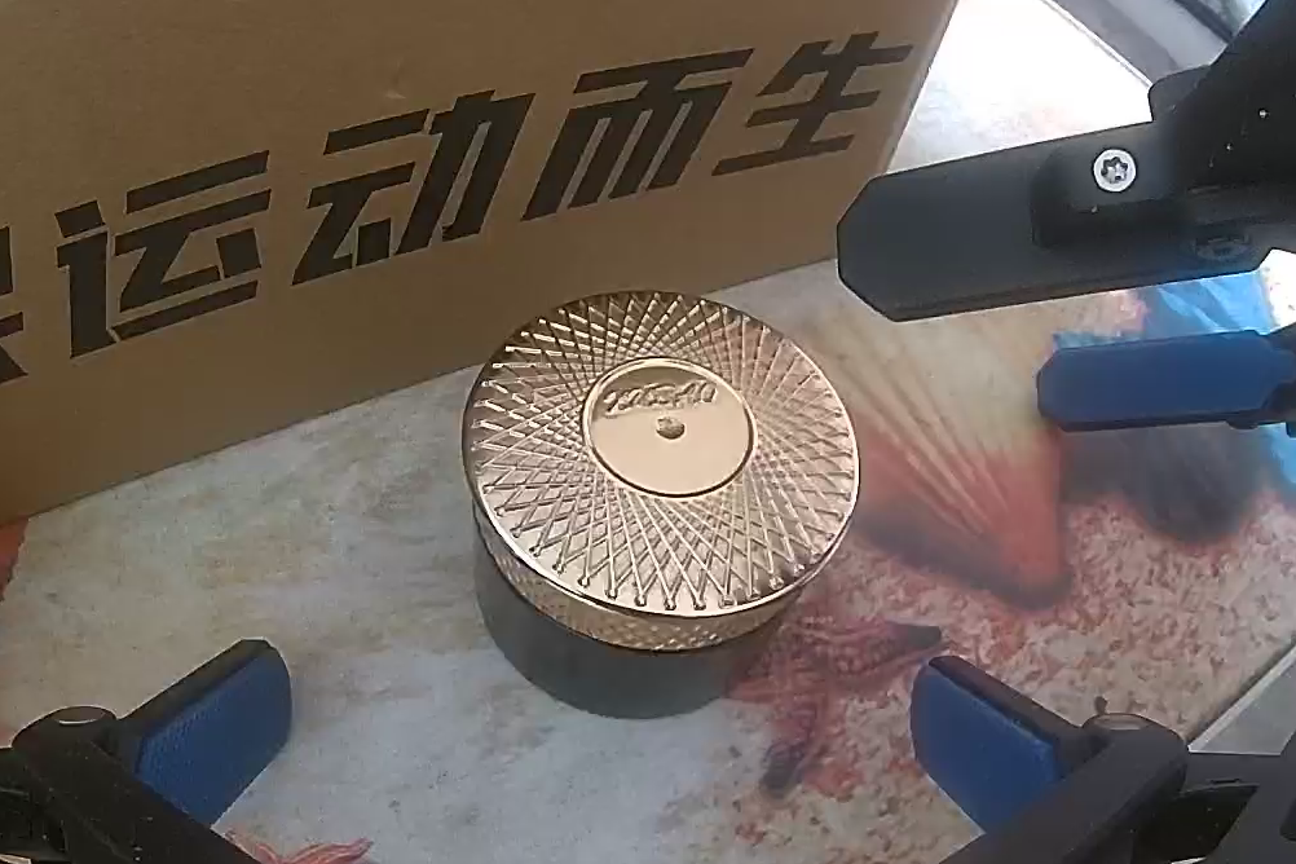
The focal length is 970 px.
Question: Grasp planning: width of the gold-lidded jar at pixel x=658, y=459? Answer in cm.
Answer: Around 5.2cm.

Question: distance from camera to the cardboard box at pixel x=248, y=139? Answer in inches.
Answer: Around 4.9in.

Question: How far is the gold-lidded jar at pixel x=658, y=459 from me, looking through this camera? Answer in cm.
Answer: Around 13.0cm.

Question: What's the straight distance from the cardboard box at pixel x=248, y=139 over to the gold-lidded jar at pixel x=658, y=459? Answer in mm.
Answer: Around 72mm.

